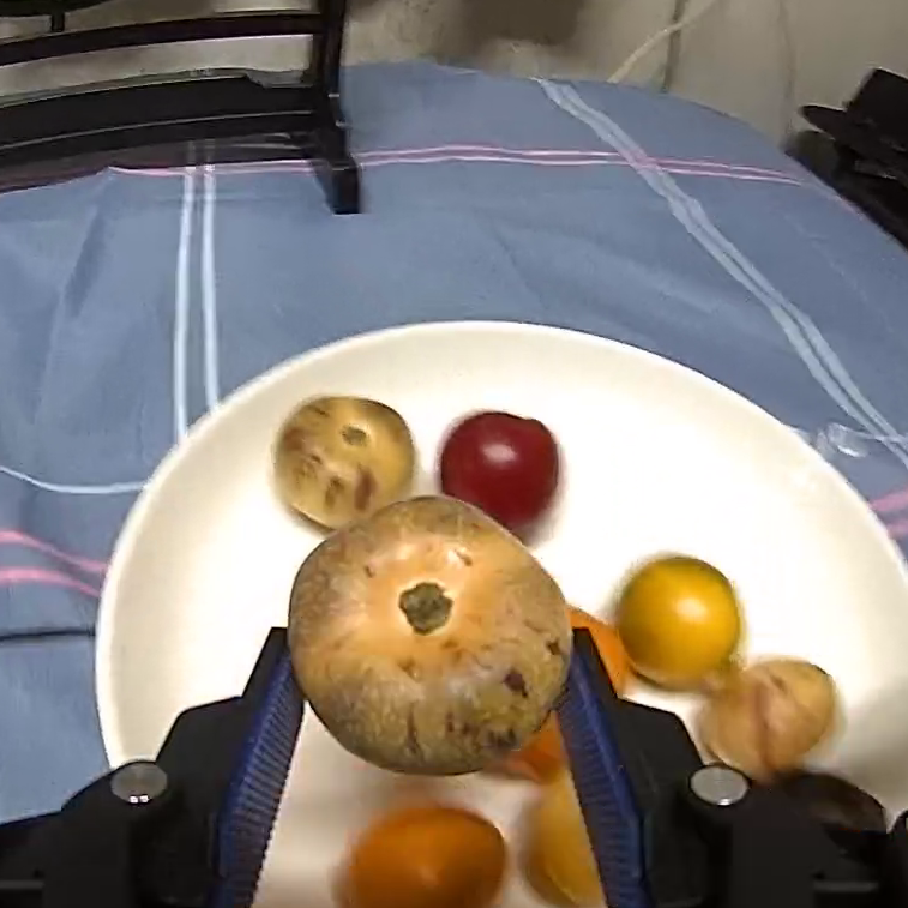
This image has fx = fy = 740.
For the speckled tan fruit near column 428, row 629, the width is 4.0 centimeters.
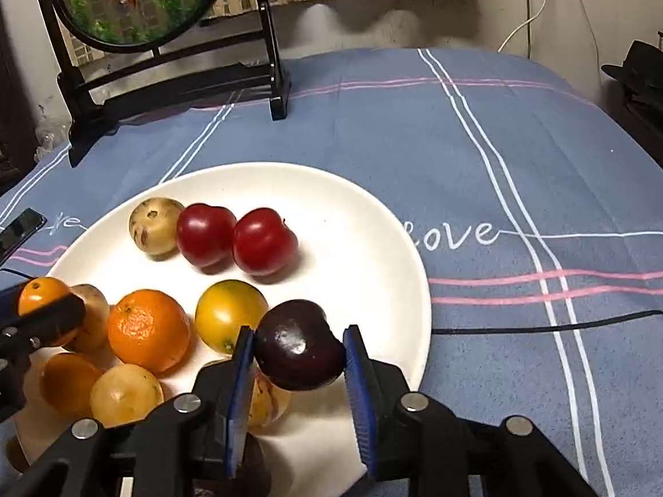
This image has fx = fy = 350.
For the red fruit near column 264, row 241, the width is 3.6 centimeters.
